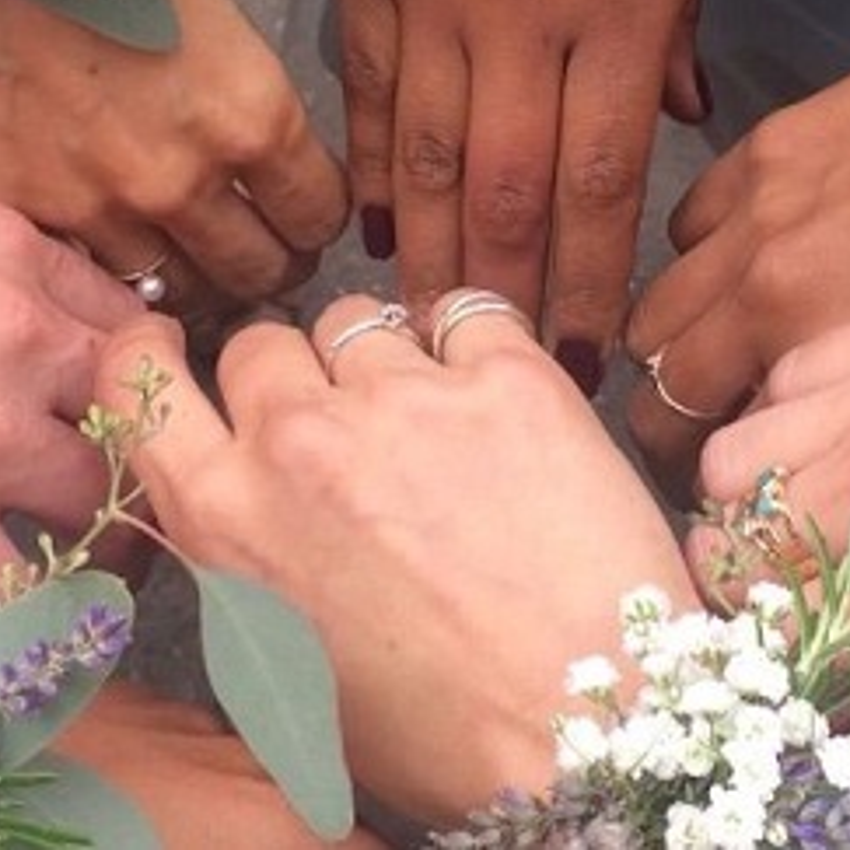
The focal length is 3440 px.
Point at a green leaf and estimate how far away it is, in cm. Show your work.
Location: (278, 694)
Opposite edges: (218, 571), (344, 834)
Size in pixels = √((344 − 218)² + (834 − 571)²) = 292 px
Actual size ≈ 5.4 cm
Distance from the camera = focal length × actual size / size in pixels = 3440 × 5.4 / 292 = 63.6 cm
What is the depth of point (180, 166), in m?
0.743
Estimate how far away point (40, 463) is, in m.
0.716
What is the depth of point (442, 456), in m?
0.702
